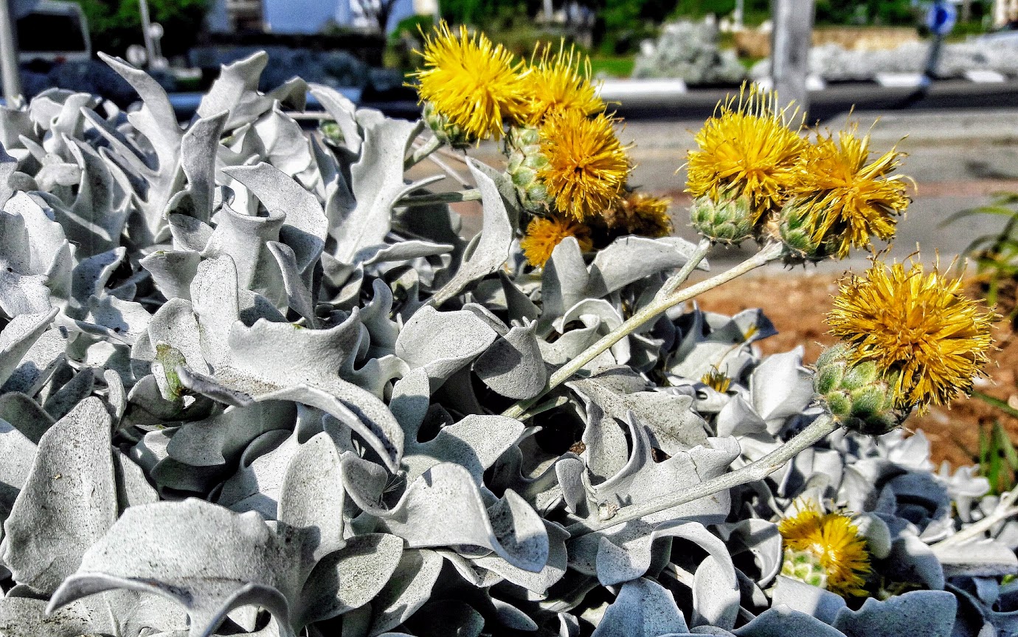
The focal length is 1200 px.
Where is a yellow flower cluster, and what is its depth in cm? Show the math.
Position in the image: (538, 136)
Endpoints: (434, 32), (663, 235)
Size in the image = √((663 - 434)² + (235 - 32)²) = 306 px
Physical size ≈ 8.3 cm
Distance = focal length × physical size / size in the image = 1200 × 8.3 / 306 = 32.5 cm
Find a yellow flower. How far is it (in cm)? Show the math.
Position in the image: (913, 332)
Endpoints: (842, 286), (980, 375)
Size in the image = √((980 - 842)² + (375 - 286)²) = 164 px
Physical size ≈ 3.8 cm
Distance = focal length × physical size / size in the image = 1200 × 3.8 / 164 = 27.8 cm
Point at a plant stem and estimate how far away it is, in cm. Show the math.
Position in the image: (645, 319)
Endpoints: (502, 412), (779, 243)
Size in the image = √((779 - 502)² + (412 - 243)²) = 324 px
Physical size ≈ 7.9 cm
Distance = focal length × physical size / size in the image = 1200 × 7.9 / 324 = 29.3 cm
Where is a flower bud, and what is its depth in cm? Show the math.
Position in the image: (856, 393)
Endpoints: (819, 356), (894, 428)
Size in the image = √((894 - 819)² + (428 - 356)²) = 104 px
Physical size ≈ 2.4 cm
Distance = focal length × physical size / size in the image = 1200 × 2.4 / 104 = 27.7 cm
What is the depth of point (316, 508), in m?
0.256
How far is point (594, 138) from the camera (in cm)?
31.9
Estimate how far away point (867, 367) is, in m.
0.279
